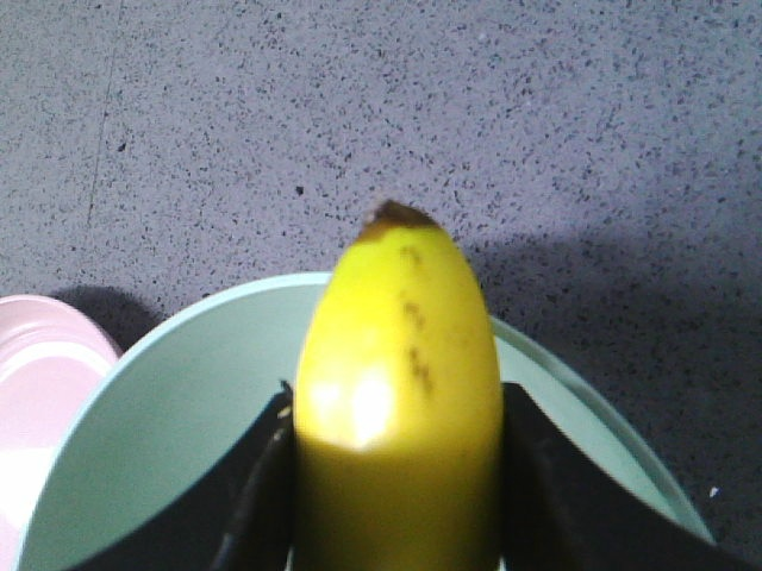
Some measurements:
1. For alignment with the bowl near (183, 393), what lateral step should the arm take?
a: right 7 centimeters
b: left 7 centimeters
b
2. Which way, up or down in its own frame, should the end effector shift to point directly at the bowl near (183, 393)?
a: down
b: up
a
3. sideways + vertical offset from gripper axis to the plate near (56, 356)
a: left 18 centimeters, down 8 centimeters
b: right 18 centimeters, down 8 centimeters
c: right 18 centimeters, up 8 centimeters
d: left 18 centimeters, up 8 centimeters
a
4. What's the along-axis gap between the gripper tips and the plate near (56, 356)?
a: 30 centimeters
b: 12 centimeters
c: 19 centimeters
c
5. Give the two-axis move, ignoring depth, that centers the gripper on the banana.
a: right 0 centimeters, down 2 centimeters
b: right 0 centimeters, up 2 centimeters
b
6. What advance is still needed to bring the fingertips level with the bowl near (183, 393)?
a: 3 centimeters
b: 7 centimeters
b
